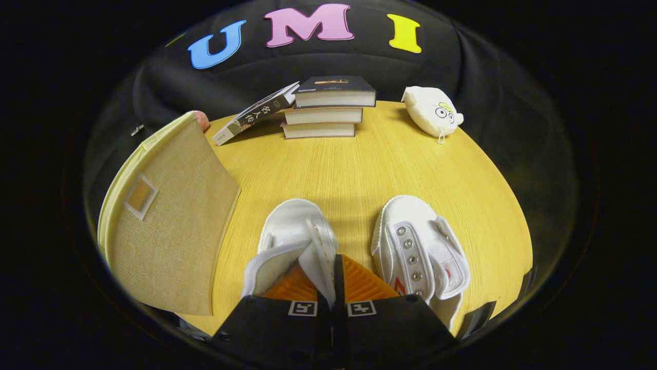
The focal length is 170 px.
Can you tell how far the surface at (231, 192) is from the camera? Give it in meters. 0.238 m.
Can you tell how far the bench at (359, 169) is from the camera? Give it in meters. 0.286 m.
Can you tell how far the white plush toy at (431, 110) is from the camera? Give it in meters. 0.308 m.
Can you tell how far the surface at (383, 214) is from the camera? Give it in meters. 0.179 m.
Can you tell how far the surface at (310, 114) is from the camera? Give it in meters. 0.314 m.
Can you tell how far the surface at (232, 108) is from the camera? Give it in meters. 0.603 m.
